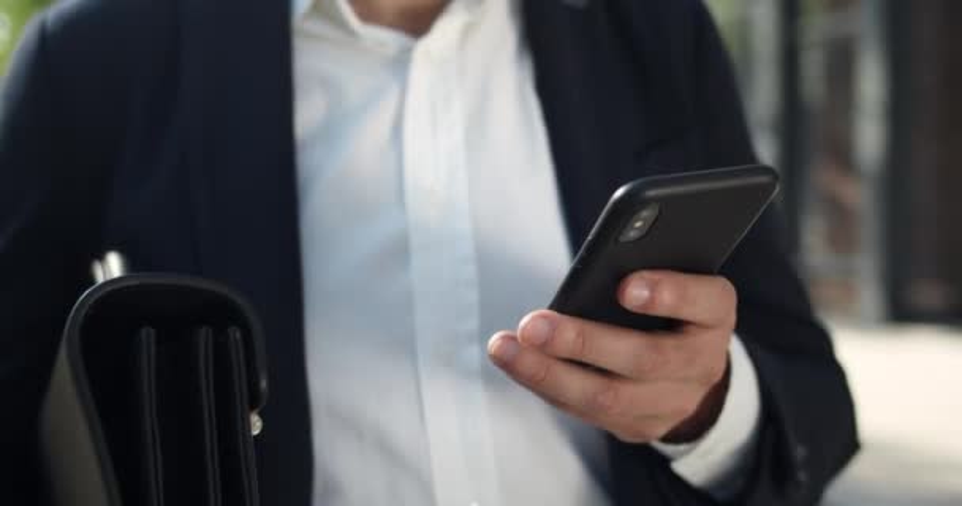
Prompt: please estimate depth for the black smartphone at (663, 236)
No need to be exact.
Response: approx. 100 centimetres

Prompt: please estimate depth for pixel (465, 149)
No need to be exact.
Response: approx. 114 centimetres

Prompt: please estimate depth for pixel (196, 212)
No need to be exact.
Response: approx. 109 centimetres

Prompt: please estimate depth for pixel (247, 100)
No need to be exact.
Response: approx. 111 centimetres

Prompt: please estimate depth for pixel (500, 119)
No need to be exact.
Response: approx. 115 centimetres

